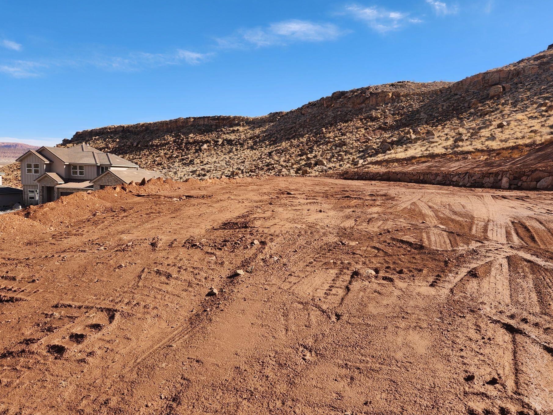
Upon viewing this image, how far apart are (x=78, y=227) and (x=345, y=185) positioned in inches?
468

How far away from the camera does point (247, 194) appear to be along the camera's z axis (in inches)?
530

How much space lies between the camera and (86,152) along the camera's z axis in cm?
2756

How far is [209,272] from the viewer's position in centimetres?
624

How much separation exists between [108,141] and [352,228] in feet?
235

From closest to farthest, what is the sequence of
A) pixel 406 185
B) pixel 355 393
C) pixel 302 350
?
pixel 355 393
pixel 302 350
pixel 406 185

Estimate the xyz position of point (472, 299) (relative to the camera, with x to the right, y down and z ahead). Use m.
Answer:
(2.86, 1.34, 5.05)

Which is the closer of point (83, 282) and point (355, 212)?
point (83, 282)

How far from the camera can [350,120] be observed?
147ft

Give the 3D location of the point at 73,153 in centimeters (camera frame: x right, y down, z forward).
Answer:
(-1541, -412, 2733)

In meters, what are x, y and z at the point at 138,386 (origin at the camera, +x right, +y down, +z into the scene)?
(-1.40, 1.81, 3.59)

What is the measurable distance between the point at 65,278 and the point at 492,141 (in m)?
25.1

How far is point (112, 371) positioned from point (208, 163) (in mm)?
41813

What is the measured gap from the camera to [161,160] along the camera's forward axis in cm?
5478

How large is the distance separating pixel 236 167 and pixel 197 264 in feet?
98.9

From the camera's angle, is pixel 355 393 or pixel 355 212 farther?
pixel 355 212

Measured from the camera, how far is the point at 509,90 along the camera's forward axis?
34.3 meters

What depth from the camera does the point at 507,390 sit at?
10.9 ft

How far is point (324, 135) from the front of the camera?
4283cm

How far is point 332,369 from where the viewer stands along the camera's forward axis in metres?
3.74

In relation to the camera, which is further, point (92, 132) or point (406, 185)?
point (92, 132)

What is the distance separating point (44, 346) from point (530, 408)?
516 centimetres

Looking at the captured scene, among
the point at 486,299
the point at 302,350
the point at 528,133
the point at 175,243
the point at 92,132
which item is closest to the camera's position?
the point at 302,350
